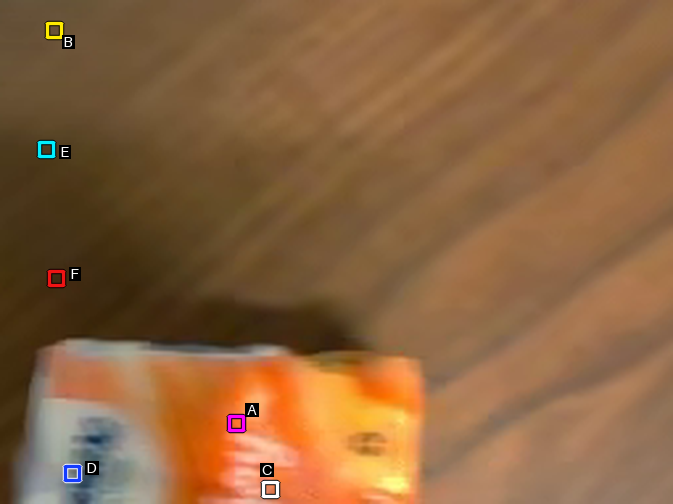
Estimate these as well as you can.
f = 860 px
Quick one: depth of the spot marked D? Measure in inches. 5.9 in.
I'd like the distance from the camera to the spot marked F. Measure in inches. 7.4 in.
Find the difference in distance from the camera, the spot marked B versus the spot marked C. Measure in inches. 2.1 in.
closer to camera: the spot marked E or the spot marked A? The spot marked A.
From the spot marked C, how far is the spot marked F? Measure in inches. 2.9 in.
